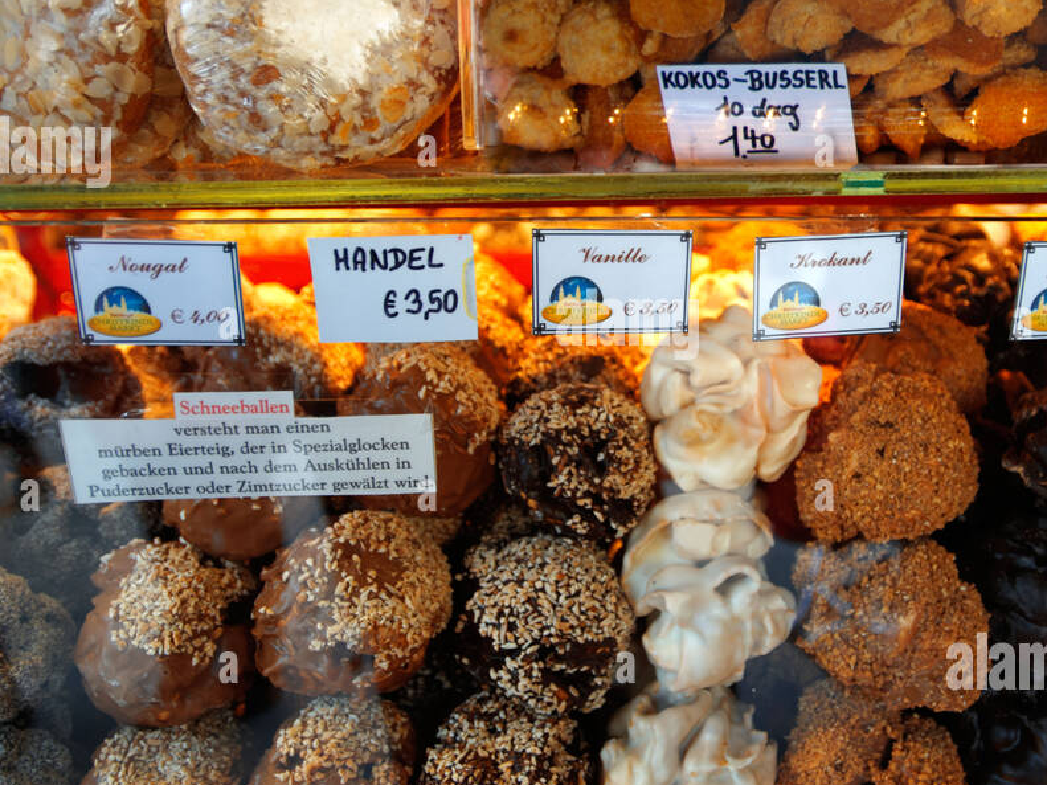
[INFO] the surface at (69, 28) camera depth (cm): 42.7
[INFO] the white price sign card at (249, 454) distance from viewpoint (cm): 52.5
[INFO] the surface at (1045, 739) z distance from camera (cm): 56.3
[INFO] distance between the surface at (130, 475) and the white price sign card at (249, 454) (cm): 5.6
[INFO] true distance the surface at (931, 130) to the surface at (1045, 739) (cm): 30.6
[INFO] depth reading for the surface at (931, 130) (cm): 48.9
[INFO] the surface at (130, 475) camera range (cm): 52.5
